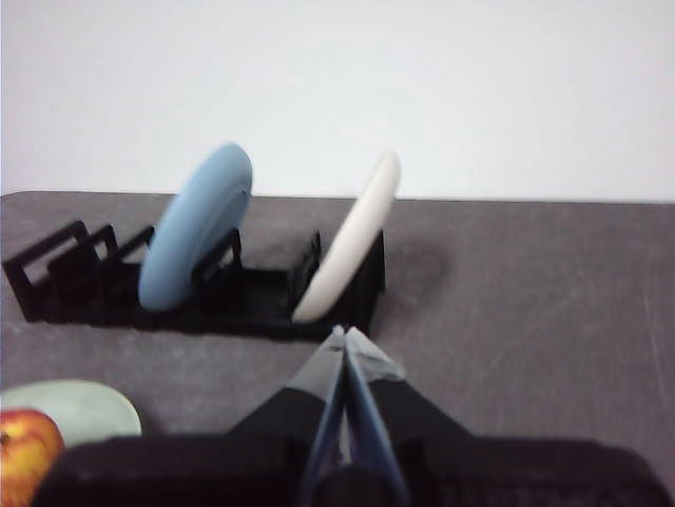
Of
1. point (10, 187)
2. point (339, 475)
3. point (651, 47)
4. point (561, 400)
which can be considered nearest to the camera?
point (339, 475)

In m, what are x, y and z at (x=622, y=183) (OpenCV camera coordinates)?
(0.425, -0.106, 0.735)

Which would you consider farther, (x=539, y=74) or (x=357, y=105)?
(x=357, y=105)

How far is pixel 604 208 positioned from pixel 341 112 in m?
0.43

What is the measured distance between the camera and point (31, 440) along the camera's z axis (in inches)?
12.16

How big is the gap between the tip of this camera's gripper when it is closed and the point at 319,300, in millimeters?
288

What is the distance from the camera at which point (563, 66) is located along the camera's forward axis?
2.242 ft

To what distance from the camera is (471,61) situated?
705 mm

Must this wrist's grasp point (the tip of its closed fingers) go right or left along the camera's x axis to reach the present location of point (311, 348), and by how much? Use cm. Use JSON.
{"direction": "left", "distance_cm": 3.4}

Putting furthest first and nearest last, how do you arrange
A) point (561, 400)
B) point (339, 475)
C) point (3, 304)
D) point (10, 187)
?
point (10, 187), point (3, 304), point (561, 400), point (339, 475)

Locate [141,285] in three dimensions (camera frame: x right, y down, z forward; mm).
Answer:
(-191, 32, 446)

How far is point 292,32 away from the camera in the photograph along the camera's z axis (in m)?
0.73

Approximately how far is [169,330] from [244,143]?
421mm

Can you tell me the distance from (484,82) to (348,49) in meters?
0.21

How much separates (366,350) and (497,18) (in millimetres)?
691

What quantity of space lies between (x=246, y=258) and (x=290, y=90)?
300mm

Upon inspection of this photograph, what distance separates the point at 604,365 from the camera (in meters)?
0.42

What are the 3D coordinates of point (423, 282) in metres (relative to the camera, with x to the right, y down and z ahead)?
(0.093, 0.037, 0.571)

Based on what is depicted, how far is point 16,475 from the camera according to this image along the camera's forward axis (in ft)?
0.96

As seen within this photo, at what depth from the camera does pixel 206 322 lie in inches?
19.80

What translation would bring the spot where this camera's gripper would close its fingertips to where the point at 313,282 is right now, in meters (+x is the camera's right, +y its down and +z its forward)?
(-0.027, 0.000, 0.269)

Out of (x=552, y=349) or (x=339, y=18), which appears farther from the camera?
(x=339, y=18)

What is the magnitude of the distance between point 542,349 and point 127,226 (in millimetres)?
650

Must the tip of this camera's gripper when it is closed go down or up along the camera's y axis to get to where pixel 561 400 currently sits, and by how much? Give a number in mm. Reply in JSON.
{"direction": "down", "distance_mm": 96}

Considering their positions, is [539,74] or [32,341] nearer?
[32,341]

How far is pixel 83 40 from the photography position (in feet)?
2.64

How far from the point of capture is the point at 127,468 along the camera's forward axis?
5.3cm
